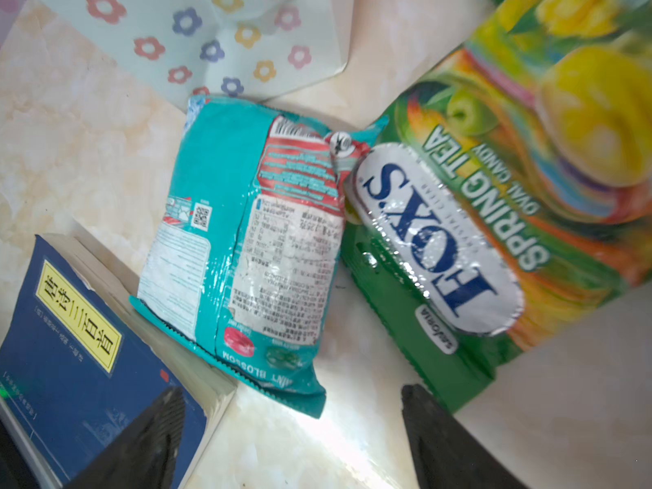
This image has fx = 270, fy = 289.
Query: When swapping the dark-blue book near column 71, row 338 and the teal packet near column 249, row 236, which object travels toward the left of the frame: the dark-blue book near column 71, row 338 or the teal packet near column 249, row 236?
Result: the teal packet
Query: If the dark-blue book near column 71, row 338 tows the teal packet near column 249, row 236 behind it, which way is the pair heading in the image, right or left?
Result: left
